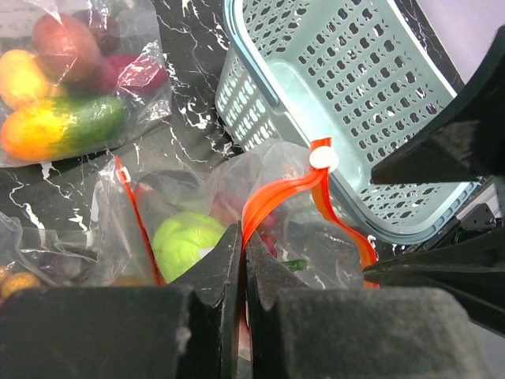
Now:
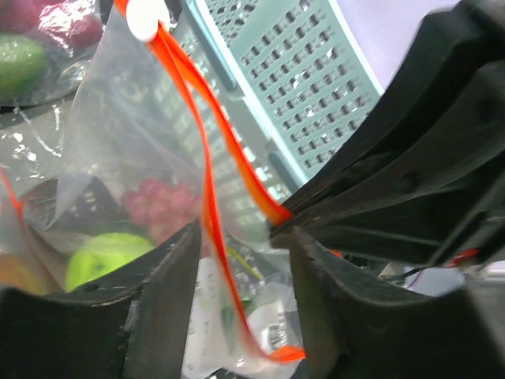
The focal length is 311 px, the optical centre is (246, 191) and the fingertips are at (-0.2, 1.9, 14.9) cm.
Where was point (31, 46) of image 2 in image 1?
[113, 104]
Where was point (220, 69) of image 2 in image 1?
[265, 90]
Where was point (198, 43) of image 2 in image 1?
[244, 70]
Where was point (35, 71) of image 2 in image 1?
[118, 122]
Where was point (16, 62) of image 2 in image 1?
[104, 119]
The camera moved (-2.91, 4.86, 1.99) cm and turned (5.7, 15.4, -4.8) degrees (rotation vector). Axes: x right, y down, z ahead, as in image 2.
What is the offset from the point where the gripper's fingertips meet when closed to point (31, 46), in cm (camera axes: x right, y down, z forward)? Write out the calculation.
Same point in image 1: (113, 104)
Lens distortion: small
Corrected for the turn = (113, 104) rotated by (-5.7, -15.4, 4.8) degrees = (12, 109)
Disparity in y = 109 - 46 = 63 px
Pixels from centre = 109 - 191 = -82 px
Depth = (focal length * move down - pixels from centre * move ahead) / disparity = (311 * 4.86 - (-82) * 1.99) / 63 = (1511.46 - (-163.18)) / 63 = 1674.64 / 63 = 26.6 cm
Right of the camera ~ -18.8 cm
Down from the camera ~ -12.6 cm
Offset = (right, down, depth) - fingertips = (-18.8, -12.6, 26.6) - (-0.2, 1.9, 14.9) = (-18.6, -14.5, 11.7) cm
If I closed now, would that point be between the fingertips? no
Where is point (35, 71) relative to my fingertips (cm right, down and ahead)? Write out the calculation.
Same point in image 1: (118, 122)
Lens distortion: small
Corrected for the turn = (118, 122) rotated by (-5.7, -15.4, 4.8) degrees = (16, 130)
Disparity in y = 130 - 71 = 59 px
Pixels from centre = 130 - 191 = -61 px
Depth = (focal length * move down - pixels from centre * move ahead) / disparity = (311 * 4.86 - (-61) * 1.99) / 59 = (1511.46 - (-121.39)) / 59 = 1632.85 / 59 = 27.7 cm
Right of the camera ~ -19.2 cm
Down from the camera ~ -10.9 cm
Offset = (right, down, depth) - fingertips = (-19.2, -10.9, 27.7) - (-0.2, 1.9, 14.9) = (-19.0, -12.8, 12.8) cm
If I closed now, would that point be between the fingertips? no
